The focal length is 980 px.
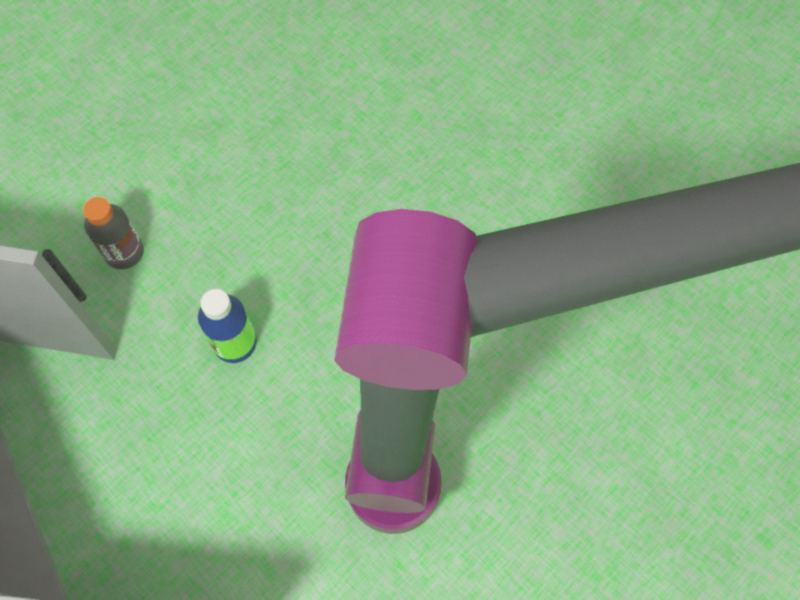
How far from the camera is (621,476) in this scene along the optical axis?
1.08 metres

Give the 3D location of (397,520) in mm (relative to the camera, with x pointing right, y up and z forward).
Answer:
(-3, -233, 1035)

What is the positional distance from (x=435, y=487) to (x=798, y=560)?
394mm

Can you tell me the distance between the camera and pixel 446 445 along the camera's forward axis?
3.615 ft

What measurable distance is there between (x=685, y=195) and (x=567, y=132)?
62.2cm

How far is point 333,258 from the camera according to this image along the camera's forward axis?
119.7 cm

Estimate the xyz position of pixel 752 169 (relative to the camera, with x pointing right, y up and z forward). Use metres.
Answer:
(0.444, 0.165, 1.235)

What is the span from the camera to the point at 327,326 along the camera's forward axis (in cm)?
116.2

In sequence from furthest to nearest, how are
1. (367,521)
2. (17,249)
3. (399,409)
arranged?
(367,521) > (17,249) > (399,409)

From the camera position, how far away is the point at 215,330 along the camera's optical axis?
1063 mm

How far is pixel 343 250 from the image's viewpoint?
120.2cm

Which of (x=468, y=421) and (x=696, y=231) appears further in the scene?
(x=468, y=421)

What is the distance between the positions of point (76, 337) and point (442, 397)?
0.42 meters

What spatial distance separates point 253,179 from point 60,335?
31.1 centimetres

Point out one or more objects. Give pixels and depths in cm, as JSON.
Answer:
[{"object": "bottle", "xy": [226, 326], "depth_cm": 106.2}]

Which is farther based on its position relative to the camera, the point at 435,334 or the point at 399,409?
the point at 399,409

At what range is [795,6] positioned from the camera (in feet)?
4.38

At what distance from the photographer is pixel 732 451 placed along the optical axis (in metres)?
1.09
